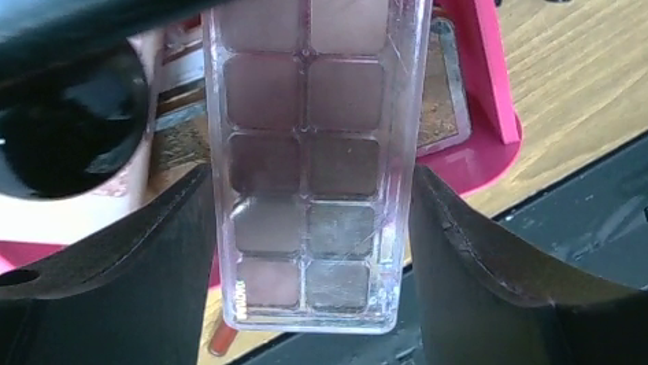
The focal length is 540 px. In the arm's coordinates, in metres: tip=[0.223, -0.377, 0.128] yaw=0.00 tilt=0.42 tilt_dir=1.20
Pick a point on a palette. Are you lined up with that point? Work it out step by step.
Palette: pixel (317, 56)
Where the gripper would land: (314, 175)
Offset right in the image ≈ 0.001 m
Offset up in the image ≈ 0.037 m
Image right, in the arm's axes = (cos(yaw), sin(yaw)) = (cos(0.00), sin(0.00)) = (1.000, 0.000)
Image up, in the arm's axes = (-sin(yaw), cos(yaw)) = (0.000, 1.000)
Move = offset right · image right + offset up · image up = 0.001 · (1.000, 0.000) + 0.037 · (0.000, 1.000) = (0.001, 0.037) m
New position = tip + move = (0.223, -0.377) + (0.001, 0.037) = (0.224, -0.340) m
Distance to move = √(0.001² + 0.037²) = 0.037 m
Lined up (within 0.02 m)? 0.037 ≥ 0.02, so no
